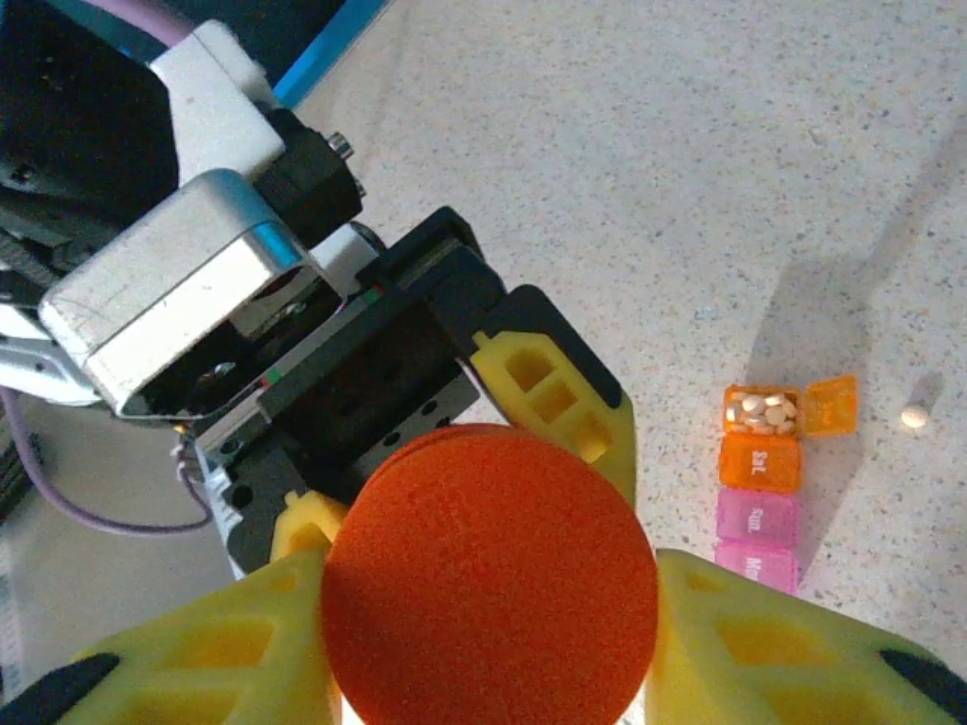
Q1. The containers at x=768, y=481 within 11 cm of the fingers' ends? Answer yes or no.
A1. No.

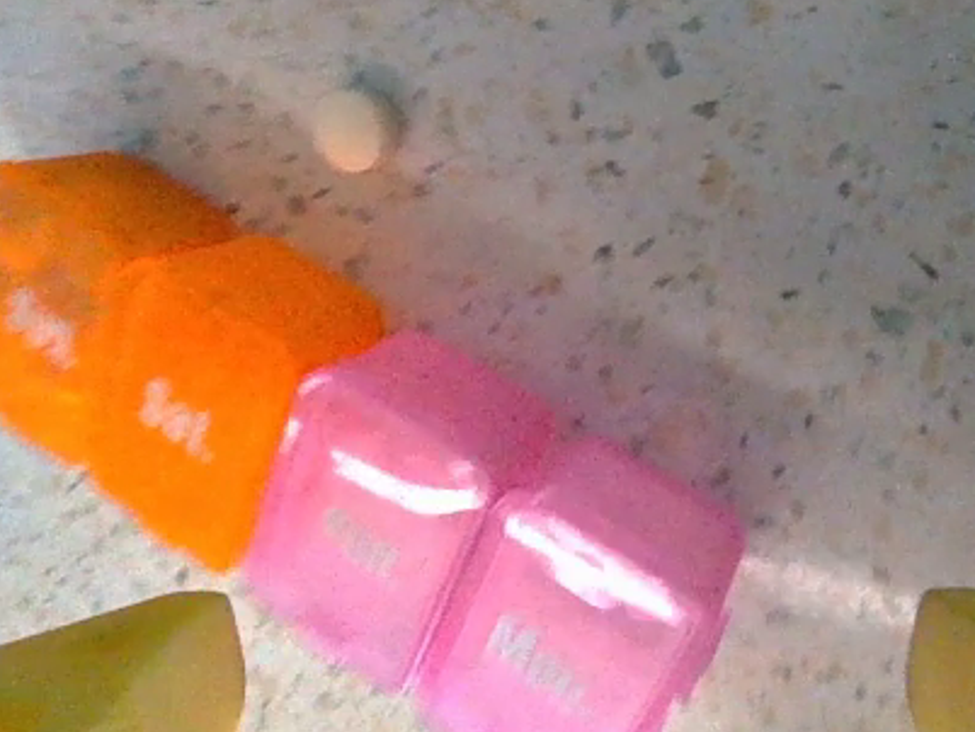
Q2. The containers at x=362, y=507 within 7 cm of the fingers' ends? Answer yes or no.
A2. Yes.

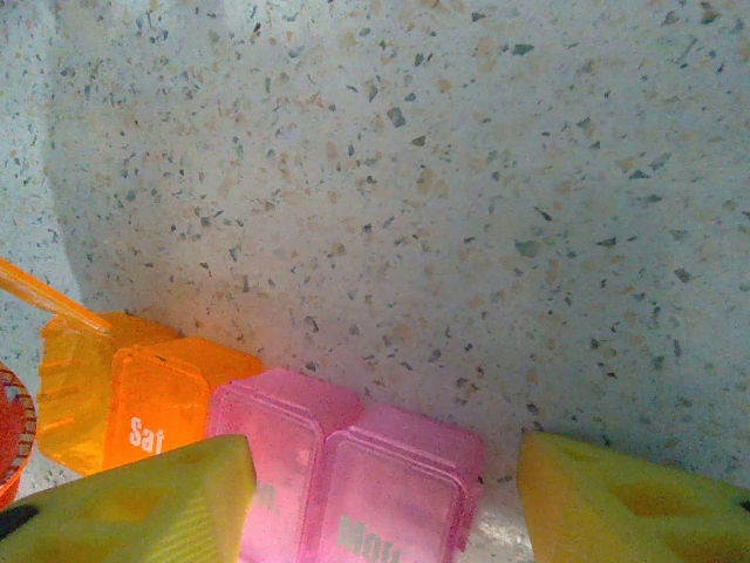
Q3. The pill organiser strip at x=281, y=429 within 1 cm of the fingers' ends? Answer yes or no.
A3. No.

